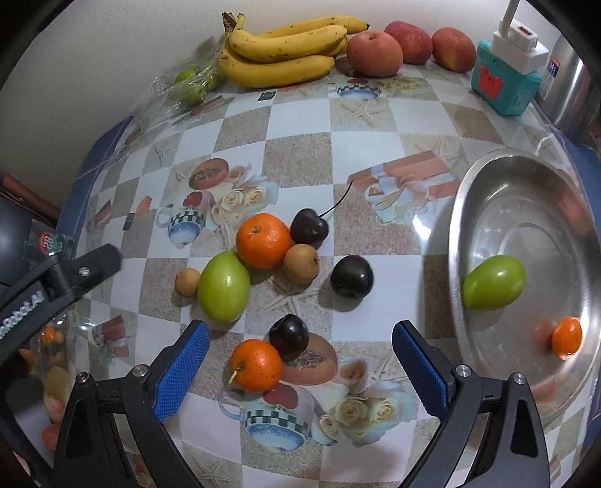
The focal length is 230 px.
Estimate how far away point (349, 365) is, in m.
0.145
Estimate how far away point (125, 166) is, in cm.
28.5
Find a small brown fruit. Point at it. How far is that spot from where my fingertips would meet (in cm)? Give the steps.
Where the fingertips would meet: at (301, 321), depth ≈ 12.9 cm
Small brown fruit: at (301, 259), depth ≈ 15.0 cm
Forward = object depth - fingertip depth = 15.0 - 12.9 = 2.1 cm
Right of the fingertips ≈ 0.0 cm
Down from the fingertips ≈ -3.6 cm
Total distance = sqrt(forward^2 + right^2 + down^2) = sqrt(2.1^2 + 0.0^2 + (-3.6)^2) = 4.2 cm
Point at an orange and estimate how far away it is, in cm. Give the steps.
Location: (263, 238)
Edges: (248, 266), (276, 217)
Size in pixels = sqrt((276 - 248)^2 + (266 - 217)^2) = 56 px
Actual size ≈ 3.9 cm
Distance from the camera = focal length * actual size / size in pixels = 230 * 3.9 / 56 = 16.0 cm
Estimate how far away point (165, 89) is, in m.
0.311
